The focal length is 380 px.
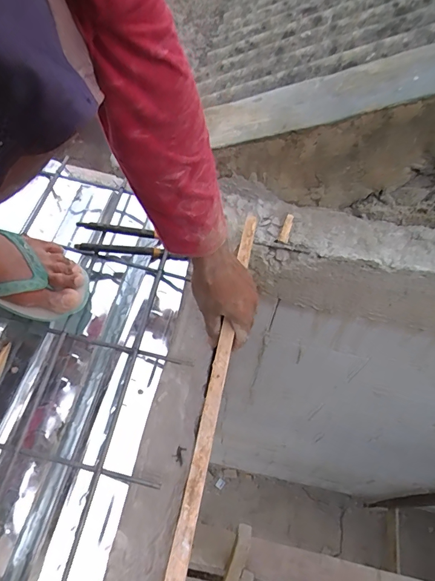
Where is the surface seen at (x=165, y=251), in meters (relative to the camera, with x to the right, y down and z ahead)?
(-0.083, -0.061, 0.606)

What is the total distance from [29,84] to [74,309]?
375mm

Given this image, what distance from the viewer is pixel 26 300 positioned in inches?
20.79

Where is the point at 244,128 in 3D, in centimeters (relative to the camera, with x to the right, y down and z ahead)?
(4.4, -26.9, 63.6)

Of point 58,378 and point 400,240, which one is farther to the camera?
point 400,240

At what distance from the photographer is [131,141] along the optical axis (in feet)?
1.06

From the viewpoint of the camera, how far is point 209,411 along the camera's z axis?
46.3cm

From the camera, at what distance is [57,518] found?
434 millimetres

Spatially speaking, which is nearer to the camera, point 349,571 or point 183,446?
point 183,446

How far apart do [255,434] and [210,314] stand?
150.8 centimetres

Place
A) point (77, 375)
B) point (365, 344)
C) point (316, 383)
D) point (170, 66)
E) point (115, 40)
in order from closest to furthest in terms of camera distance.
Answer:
point (115, 40), point (170, 66), point (77, 375), point (365, 344), point (316, 383)

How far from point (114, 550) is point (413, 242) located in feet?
2.12

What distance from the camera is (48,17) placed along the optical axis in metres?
0.20

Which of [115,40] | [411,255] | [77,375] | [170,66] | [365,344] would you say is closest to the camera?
[115,40]

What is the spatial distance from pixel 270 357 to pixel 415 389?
0.39 meters

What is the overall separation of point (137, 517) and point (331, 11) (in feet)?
3.61

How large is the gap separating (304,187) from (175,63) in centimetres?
42.2

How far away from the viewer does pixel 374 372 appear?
3.279ft

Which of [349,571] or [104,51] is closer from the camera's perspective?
[104,51]

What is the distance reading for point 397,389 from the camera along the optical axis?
1048 millimetres

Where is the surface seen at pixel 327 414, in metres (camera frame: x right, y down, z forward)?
(0.399, 0.450, 1.365)

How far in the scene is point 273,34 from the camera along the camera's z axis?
3.245ft

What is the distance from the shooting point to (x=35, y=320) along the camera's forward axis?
54.5 cm
